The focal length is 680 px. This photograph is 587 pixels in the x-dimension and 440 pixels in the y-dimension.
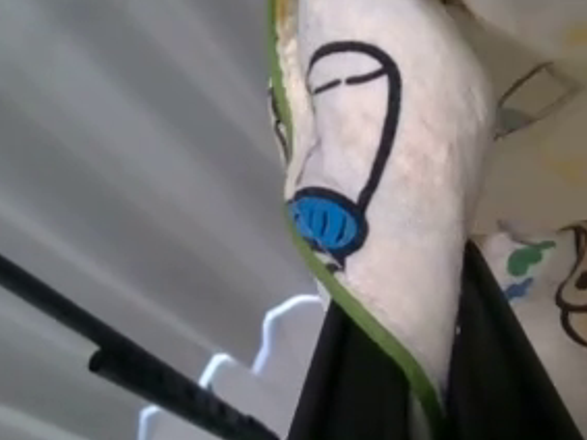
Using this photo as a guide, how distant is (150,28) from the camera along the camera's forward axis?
1092 millimetres

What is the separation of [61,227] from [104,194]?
0.310 feet

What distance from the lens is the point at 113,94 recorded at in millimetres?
1134

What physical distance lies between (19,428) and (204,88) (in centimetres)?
81.6

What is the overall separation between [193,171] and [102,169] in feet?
0.524

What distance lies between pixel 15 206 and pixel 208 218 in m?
0.344

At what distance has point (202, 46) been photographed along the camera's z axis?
44.74 inches

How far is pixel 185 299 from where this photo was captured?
141.8cm

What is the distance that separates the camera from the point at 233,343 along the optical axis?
1.519 m

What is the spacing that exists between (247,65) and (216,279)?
47.3 centimetres

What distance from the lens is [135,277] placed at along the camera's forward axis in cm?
134.0

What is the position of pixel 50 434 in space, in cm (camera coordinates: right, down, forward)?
(-51.2, 45.8, 145.1)

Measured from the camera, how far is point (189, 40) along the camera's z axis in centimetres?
112.6

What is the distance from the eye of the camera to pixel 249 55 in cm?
117.2

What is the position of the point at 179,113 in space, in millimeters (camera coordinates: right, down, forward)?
(-191, -181, 1193)

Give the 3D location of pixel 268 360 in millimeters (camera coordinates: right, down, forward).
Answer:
(-53, 318, 1522)

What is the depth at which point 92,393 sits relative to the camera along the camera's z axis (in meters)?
1.471
